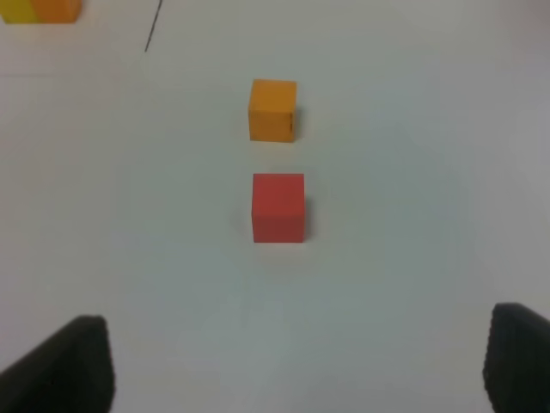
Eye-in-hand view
Depth-wise, the spot at pixel column 190, row 83 exceeds the spot at pixel column 406, row 344 by 17.1 cm.
The spot at pixel column 15, row 169 is at a depth of 46.3 cm.
The Euclidean distance from the spot at pixel column 293, row 39 to the spot at pixel column 15, row 169 measures 31.7 cm.
The spot at pixel column 214, row 163 sits 47.0 cm from the camera.
Out of the spot at pixel column 26, row 76 and the spot at pixel column 80, row 348, closest to the camera is the spot at pixel column 80, row 348.
The spot at pixel column 293, row 39 is at a depth of 58.7 cm.
